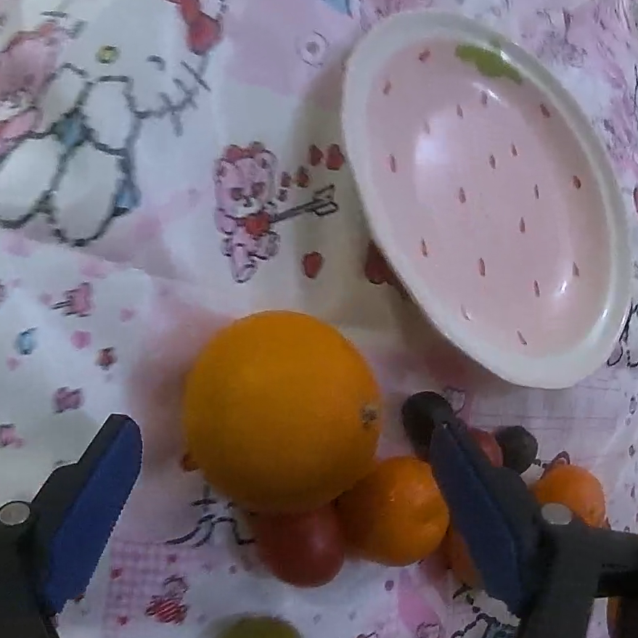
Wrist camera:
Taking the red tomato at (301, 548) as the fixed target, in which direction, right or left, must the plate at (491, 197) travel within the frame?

left

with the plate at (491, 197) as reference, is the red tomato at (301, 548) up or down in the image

down

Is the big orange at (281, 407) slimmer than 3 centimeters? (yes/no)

no

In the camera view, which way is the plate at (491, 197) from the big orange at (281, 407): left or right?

right

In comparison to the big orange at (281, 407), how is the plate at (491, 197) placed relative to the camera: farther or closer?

farther

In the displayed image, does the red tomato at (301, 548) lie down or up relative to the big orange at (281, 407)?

down

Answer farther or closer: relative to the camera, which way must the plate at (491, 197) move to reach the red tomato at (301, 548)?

closer

